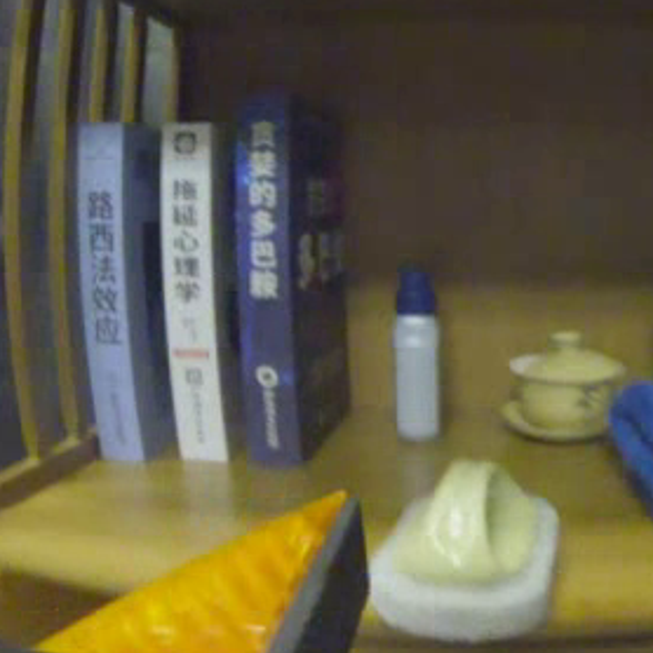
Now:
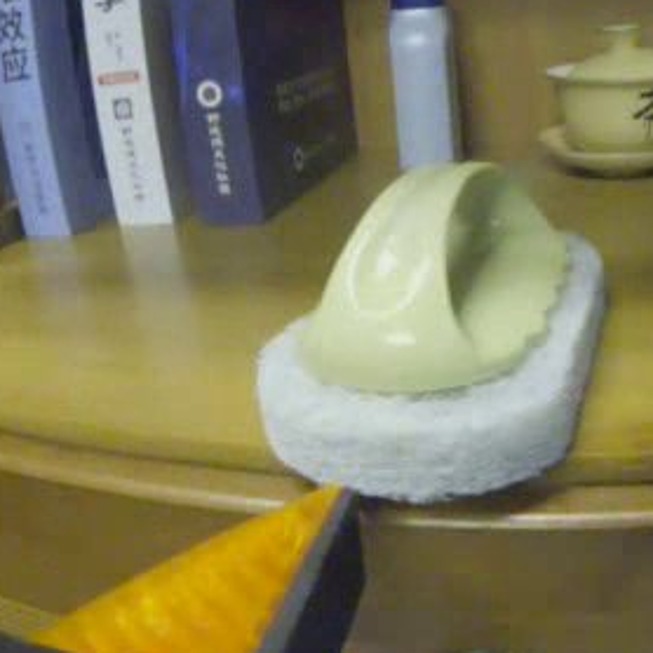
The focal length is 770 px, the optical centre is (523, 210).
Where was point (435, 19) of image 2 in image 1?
[428, 325]
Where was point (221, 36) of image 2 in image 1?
[280, 337]
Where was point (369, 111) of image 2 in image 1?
[363, 378]
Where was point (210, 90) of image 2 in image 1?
[267, 374]
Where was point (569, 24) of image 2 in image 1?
[523, 312]
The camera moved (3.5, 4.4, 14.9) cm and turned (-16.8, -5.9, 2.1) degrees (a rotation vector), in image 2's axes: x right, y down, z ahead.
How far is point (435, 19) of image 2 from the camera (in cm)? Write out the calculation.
Same point in image 1: (428, 325)
Lens distortion: too large to triangulate
Estimated depth: about 38.4 cm
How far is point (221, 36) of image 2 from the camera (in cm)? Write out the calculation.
Same point in image 1: (280, 337)
Lens distortion: too large to triangulate
Estimated depth: about 32.1 cm
